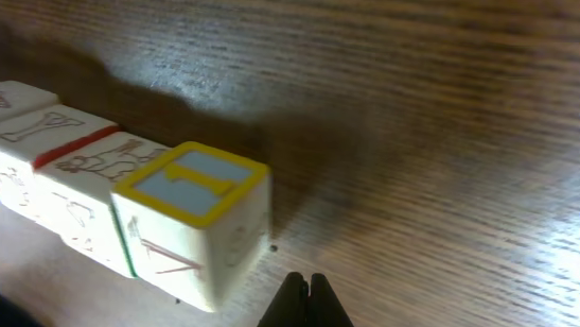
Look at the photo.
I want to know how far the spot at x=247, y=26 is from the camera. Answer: The depth is 8.1 cm.
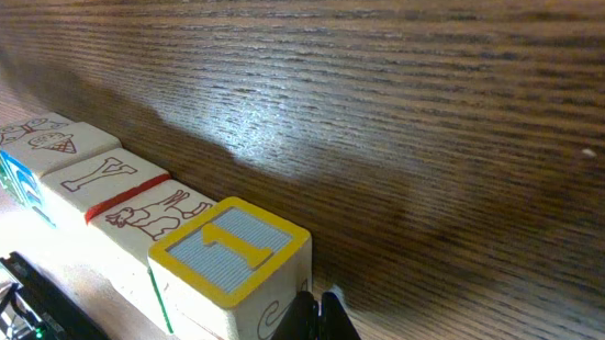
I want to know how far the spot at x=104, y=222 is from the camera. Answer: The depth is 10.3 cm.
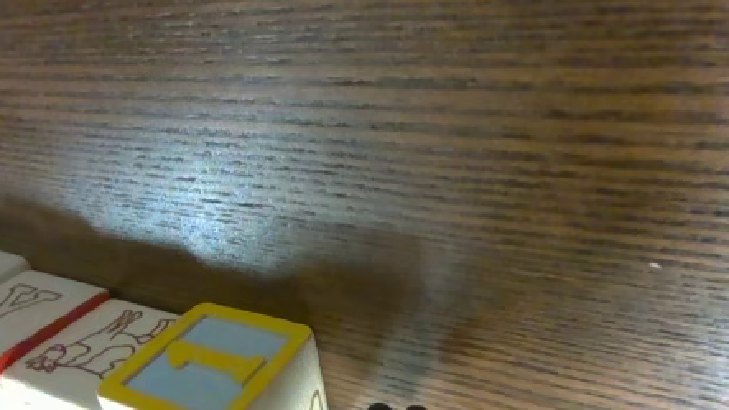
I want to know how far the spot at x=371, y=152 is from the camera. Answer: The depth is 8.4 cm.
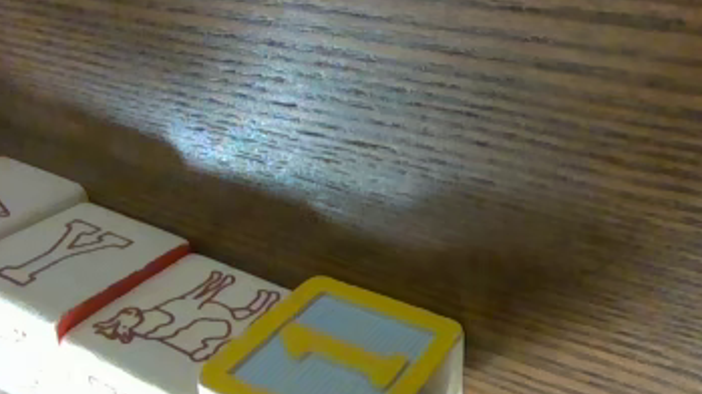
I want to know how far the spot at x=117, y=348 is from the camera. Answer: The depth is 11.3 cm.
